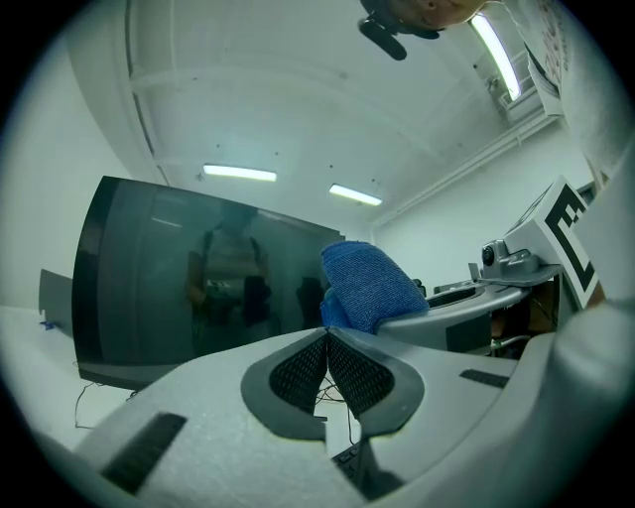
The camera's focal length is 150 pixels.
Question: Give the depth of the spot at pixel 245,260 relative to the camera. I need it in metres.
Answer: Around 0.27 m.

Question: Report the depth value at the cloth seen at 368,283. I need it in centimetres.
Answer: Around 11 cm.

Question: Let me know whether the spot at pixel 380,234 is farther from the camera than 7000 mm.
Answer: No.

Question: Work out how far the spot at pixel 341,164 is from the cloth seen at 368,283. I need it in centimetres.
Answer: Around 314 cm.

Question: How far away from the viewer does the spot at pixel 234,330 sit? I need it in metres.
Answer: Around 0.23 m.

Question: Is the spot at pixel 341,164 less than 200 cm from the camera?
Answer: No.

